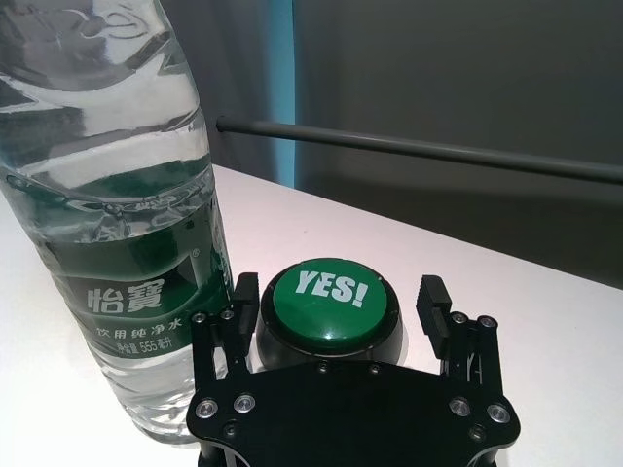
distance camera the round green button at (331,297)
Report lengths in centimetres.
20.6 cm.

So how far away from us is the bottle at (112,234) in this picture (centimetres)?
10.9 cm.

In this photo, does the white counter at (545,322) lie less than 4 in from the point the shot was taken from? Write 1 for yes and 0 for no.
0

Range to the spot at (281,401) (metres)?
0.103 m.

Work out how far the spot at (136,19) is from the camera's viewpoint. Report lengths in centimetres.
9.3 cm.

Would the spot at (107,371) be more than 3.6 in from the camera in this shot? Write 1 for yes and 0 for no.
1

